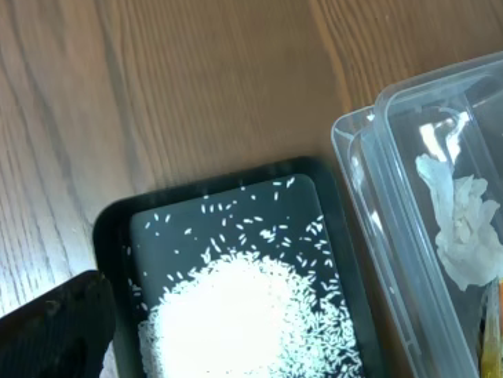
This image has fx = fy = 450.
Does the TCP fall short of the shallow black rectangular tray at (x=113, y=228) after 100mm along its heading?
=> yes
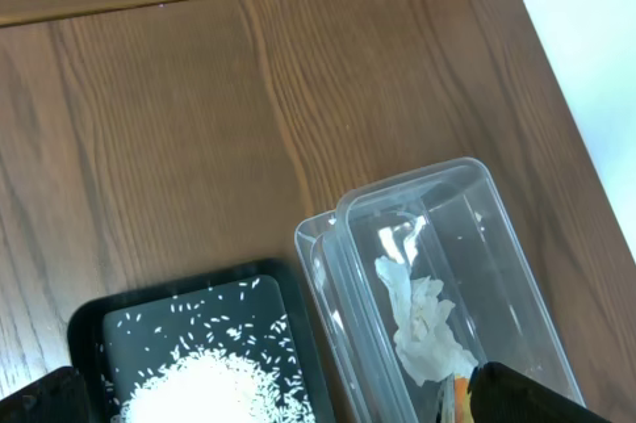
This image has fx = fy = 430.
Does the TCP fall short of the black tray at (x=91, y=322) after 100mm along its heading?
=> yes
